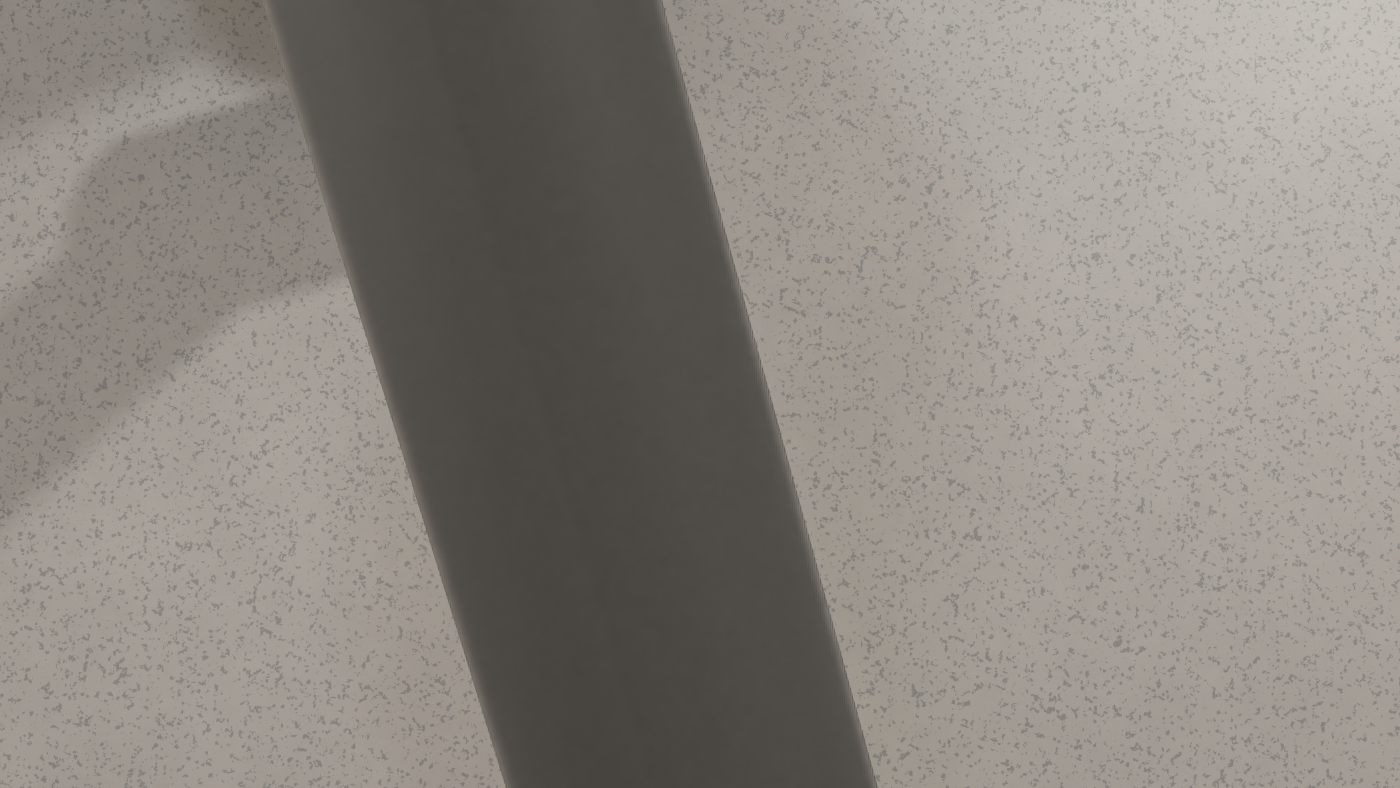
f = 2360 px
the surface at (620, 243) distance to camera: 29.7 cm
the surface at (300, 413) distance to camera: 85.5 cm
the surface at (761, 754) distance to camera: 31.1 cm
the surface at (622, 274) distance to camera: 29.7 cm
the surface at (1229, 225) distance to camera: 86.7 cm
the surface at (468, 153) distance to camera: 29.0 cm
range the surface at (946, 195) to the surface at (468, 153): 59.2 cm
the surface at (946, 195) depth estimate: 86.8 cm
